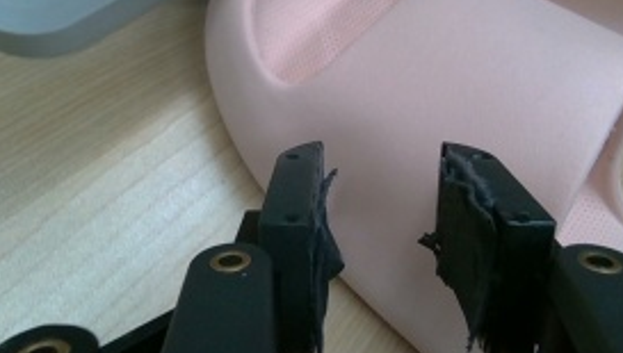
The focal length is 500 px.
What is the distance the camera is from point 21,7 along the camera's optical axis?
0.16 m

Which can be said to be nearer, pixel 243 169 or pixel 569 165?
pixel 569 165

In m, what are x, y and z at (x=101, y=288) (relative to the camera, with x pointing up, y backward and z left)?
(-0.032, -0.144, 0.060)

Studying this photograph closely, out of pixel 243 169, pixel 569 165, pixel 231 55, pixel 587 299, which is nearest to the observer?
pixel 587 299

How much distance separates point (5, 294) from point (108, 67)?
0.08 m

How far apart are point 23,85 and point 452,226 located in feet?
0.47

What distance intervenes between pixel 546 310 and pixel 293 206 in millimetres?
44

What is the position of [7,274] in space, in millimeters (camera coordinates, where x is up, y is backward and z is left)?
(-27, -139, 84)

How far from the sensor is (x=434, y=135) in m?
0.11

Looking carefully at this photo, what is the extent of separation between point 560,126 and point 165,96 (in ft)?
0.41

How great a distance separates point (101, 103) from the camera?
0.17 metres

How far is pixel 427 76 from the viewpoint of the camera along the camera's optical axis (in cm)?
13.2

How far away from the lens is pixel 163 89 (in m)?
0.18

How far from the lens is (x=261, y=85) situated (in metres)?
0.14

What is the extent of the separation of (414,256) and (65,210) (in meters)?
0.10

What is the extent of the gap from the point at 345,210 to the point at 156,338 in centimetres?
7.5

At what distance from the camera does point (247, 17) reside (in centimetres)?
14.9

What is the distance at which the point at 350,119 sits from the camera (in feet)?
0.43

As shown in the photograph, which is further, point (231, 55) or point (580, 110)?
point (231, 55)

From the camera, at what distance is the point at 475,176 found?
9.1 centimetres

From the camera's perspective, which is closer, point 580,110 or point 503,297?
point 503,297

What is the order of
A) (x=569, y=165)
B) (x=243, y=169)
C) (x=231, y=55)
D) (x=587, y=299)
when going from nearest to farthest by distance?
(x=587, y=299) < (x=569, y=165) < (x=231, y=55) < (x=243, y=169)

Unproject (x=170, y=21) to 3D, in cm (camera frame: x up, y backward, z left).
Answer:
(5.9, -18.9, 5.3)
